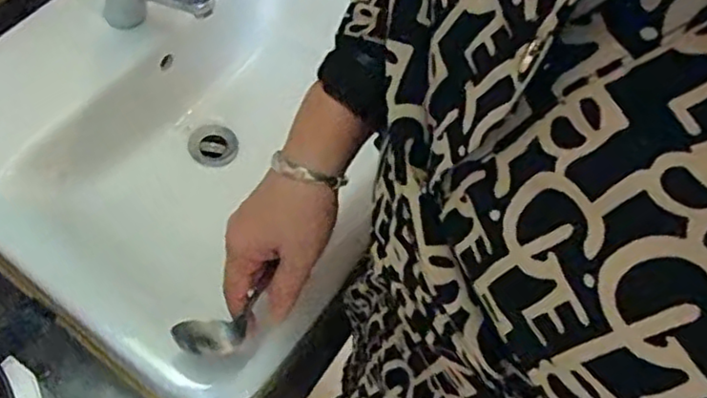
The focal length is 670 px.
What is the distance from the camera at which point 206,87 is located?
2.534ft

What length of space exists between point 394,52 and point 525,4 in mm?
70

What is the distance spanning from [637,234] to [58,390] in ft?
1.763

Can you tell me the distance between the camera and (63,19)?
668 mm

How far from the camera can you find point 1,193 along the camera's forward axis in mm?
563

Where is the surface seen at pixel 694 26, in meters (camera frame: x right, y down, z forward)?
(0.080, -0.042, 0.176)

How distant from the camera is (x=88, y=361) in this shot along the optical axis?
0.599 m

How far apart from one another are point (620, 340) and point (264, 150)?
62.6 cm

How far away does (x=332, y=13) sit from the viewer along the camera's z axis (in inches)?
32.47

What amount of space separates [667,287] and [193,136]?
2.135 ft

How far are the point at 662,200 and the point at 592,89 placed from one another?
0.122 ft

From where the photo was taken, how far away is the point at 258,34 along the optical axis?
79.3 centimetres

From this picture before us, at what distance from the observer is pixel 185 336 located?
48.9 centimetres

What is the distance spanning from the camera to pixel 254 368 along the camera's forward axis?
1.746ft

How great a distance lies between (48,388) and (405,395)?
13.04 inches

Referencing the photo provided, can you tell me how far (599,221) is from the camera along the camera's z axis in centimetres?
19.4

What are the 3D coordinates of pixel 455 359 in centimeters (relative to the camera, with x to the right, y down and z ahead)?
(4.0, 6.7, 30.0)

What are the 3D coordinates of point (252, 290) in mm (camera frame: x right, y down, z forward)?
(-77, 68, 497)
